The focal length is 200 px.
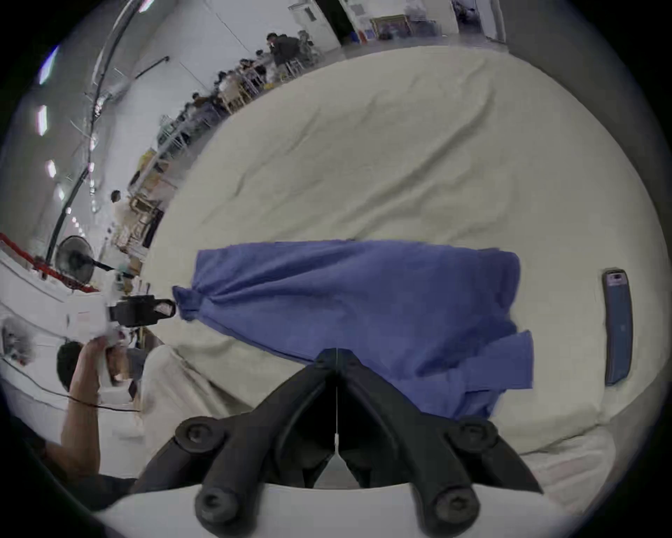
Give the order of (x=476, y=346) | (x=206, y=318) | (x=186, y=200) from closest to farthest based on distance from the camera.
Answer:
(x=476, y=346) → (x=206, y=318) → (x=186, y=200)

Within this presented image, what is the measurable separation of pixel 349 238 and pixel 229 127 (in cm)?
121.2

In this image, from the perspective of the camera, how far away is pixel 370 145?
0.312m

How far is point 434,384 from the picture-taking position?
162mm

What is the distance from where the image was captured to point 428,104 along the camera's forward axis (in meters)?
0.299

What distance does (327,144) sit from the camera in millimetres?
363

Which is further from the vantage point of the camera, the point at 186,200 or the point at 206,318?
the point at 186,200

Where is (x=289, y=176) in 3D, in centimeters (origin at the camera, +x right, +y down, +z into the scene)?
(-9.5, -19.0, 37.2)

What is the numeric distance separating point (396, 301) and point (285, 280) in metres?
0.144

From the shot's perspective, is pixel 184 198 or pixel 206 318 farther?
pixel 184 198

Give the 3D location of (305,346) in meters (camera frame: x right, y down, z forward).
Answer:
(-0.038, 0.096, 0.233)

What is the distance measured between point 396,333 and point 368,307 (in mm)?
57

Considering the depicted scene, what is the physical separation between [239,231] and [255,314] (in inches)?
7.77

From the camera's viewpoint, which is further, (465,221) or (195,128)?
(195,128)

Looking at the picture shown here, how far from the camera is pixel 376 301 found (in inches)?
8.52

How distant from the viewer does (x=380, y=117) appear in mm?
335

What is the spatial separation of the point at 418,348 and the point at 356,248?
134 millimetres

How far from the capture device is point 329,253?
25.0cm

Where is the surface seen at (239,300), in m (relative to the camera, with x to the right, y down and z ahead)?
(-0.152, 0.049, 0.289)

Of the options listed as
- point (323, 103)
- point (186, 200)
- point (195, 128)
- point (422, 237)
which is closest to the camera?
point (422, 237)

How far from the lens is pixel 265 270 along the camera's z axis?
0.273 meters

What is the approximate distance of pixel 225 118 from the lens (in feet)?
12.446

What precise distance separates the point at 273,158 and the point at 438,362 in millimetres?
522
